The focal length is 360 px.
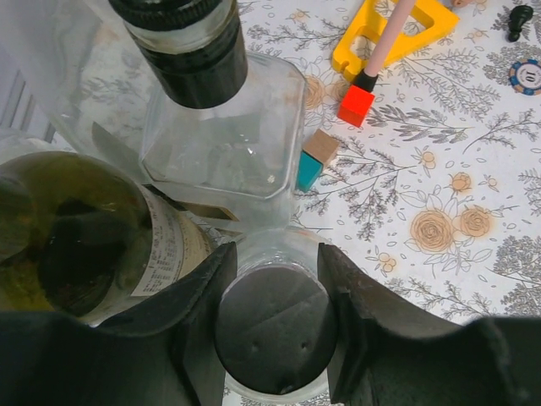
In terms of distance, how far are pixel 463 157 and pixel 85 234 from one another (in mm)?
330

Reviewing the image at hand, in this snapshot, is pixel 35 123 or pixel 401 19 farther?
pixel 35 123

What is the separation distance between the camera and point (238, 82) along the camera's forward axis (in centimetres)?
11.4

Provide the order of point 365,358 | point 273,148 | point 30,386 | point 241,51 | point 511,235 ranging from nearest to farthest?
point 30,386, point 365,358, point 241,51, point 273,148, point 511,235

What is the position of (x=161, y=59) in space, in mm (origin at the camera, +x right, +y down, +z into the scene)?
(-28, -37, 95)

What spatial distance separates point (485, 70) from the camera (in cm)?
35.9

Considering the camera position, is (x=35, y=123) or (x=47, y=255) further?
(x=35, y=123)

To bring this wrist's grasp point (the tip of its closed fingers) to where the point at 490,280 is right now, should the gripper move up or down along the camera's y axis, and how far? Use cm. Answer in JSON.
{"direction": "down", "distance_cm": 4.8}

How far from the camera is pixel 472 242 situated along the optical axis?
12.61 inches

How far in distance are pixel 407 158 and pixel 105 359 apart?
0.34m

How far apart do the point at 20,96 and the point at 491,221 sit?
512 millimetres

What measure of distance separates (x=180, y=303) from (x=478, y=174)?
33.6 centimetres

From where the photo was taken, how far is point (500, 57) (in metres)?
0.36

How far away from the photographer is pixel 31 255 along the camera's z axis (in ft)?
0.40

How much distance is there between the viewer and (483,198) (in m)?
0.33

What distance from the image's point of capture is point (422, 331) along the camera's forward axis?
0.06m

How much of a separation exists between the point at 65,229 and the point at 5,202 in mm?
21

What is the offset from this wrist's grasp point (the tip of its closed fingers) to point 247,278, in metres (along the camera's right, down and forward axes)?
(-0.011, -0.001, -0.054)

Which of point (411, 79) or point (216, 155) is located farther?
point (411, 79)

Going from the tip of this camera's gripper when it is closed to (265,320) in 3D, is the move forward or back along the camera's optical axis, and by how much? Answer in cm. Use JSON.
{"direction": "back", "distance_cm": 5.6}

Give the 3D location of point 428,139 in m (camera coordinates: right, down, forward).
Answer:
(0.154, -0.062, 0.346)

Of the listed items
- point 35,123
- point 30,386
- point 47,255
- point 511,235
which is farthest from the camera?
point 35,123

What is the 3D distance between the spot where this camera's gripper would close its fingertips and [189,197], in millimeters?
54

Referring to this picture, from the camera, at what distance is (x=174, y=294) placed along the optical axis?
3.55 inches

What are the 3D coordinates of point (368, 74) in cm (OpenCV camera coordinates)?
(9.2, -11.9, 33.5)

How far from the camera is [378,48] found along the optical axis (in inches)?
12.44
